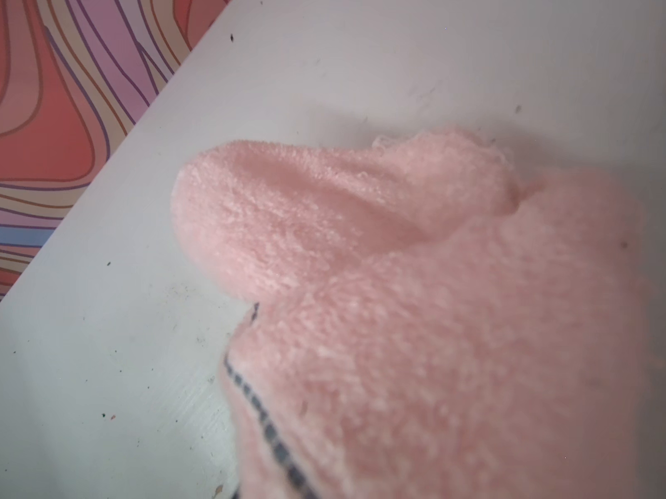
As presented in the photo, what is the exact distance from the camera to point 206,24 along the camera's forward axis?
1.258 feet

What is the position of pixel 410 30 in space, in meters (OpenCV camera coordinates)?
(0.063, -0.171, 0.242)

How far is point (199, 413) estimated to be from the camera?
19.1 centimetres

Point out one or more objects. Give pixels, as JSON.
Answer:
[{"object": "rag", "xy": [436, 323]}]

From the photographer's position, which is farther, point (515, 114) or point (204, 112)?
point (204, 112)

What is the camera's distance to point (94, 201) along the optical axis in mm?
292

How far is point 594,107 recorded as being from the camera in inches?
7.39

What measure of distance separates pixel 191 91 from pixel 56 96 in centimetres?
16.6

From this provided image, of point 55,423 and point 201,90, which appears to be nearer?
point 55,423

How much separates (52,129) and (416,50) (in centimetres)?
41.8

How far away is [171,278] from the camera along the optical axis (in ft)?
0.761

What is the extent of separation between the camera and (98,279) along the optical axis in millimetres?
255

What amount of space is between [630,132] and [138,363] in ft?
1.194

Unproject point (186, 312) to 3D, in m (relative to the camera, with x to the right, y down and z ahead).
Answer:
(-0.121, 0.049, 0.218)

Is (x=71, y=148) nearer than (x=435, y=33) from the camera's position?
No

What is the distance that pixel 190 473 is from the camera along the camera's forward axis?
0.180 meters

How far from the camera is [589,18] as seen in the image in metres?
0.206

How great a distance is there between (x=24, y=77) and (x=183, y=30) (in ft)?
0.634
